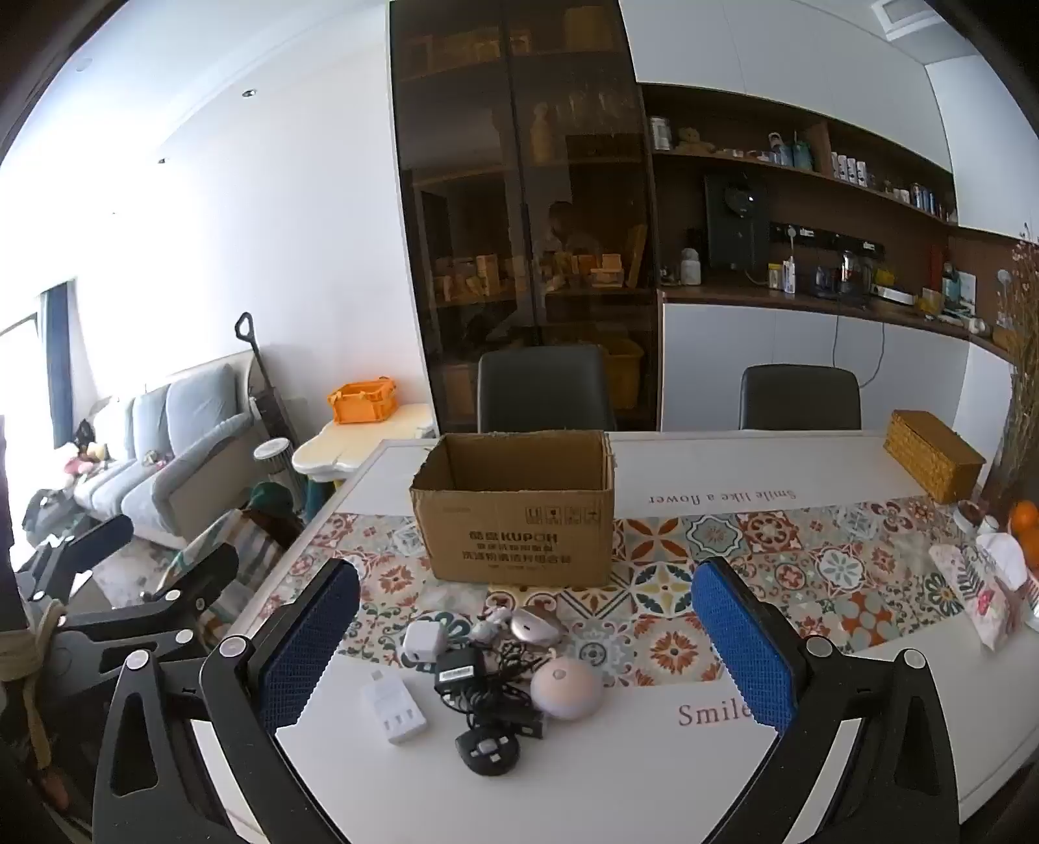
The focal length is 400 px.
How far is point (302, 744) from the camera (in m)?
0.291
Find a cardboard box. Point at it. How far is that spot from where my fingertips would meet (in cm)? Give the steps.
Where the fingertips would meet: pixel (529, 557), depth ≈ 12.9 cm
Cardboard box: pixel (506, 508), depth ≈ 43.7 cm
Ahead = object depth - fingertip depth = 43.7 - 12.9 = 30.8 cm
Right of the fingertips ≈ -2.2 cm
Down from the fingertips ≈ 3.1 cm
Distance = √(ahead² + right² + down²) = √(30.8² + (-2.2)² + 3.1²) = 31.0 cm
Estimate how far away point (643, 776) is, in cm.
26.0
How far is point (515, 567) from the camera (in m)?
0.481
